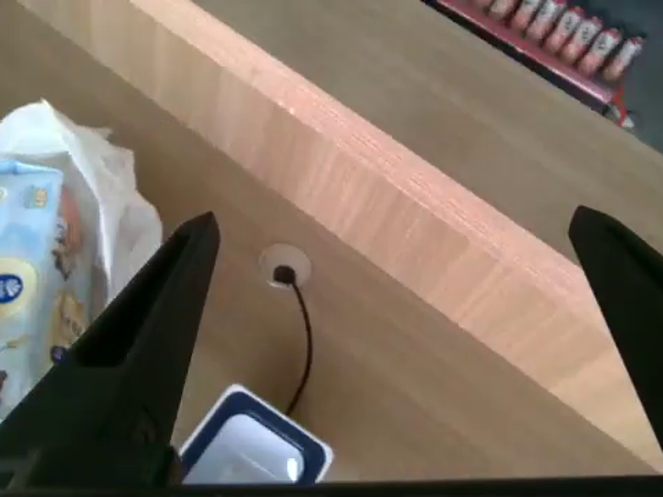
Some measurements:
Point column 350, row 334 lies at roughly 47.9 centimetres from the camera.
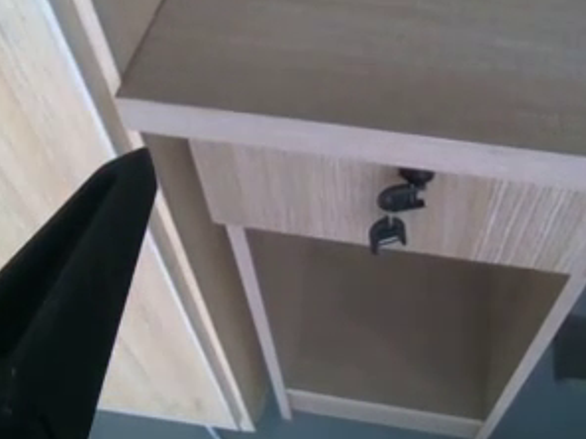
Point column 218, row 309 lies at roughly 65.9 centimetres from the camera.
